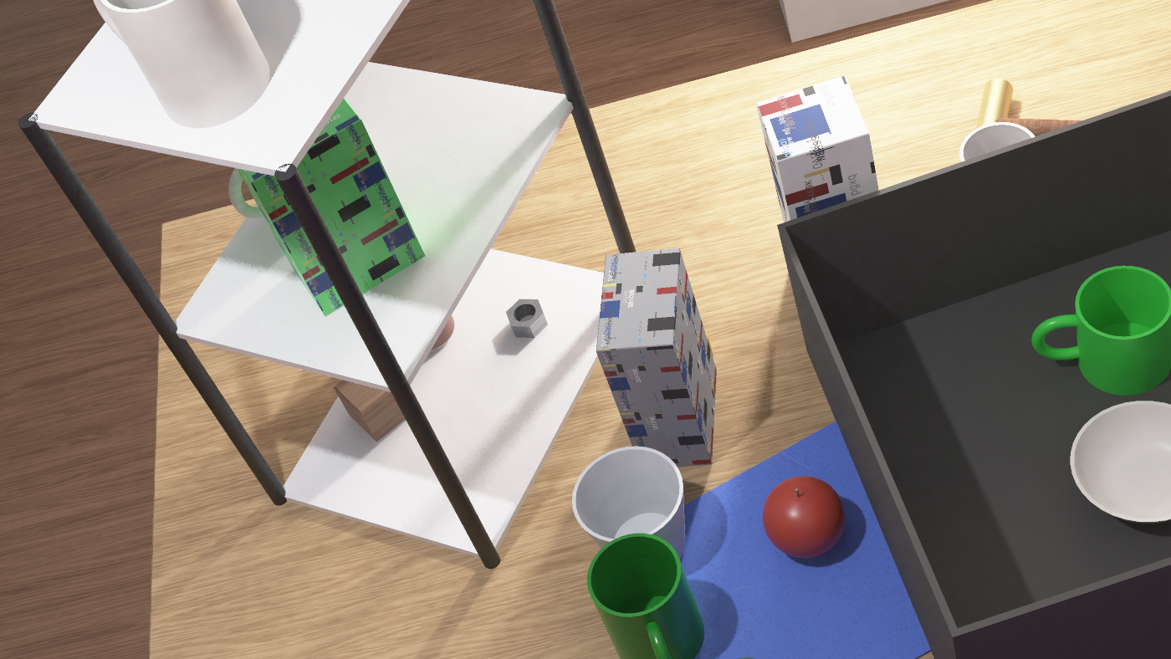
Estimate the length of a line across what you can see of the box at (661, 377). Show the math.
Physical size ≈ 19.5 cm
Opposite edges: (623, 253), (688, 465)
Size in the image = √((688 − 623)² + (465 − 253)²) = 222 px
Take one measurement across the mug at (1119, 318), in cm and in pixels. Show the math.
Physical size ≈ 10.1 cm
Opposite edges: (1086, 378), (1148, 270)
Size in the image = √((1148 − 1086)² + (378 − 270)²) = 125 px
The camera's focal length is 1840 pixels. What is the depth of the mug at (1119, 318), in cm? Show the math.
Depth = focal length × physical size / size in the image = 1840 × 10.1 / 125 = 148.7 cm
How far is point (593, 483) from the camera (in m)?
1.500
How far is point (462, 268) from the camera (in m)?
1.430
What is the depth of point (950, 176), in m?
1.483
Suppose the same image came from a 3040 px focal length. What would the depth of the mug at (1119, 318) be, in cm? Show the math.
Depth = focal length × physical size / size in the image = 3040 × 10.1 / 125 = 245.6 cm
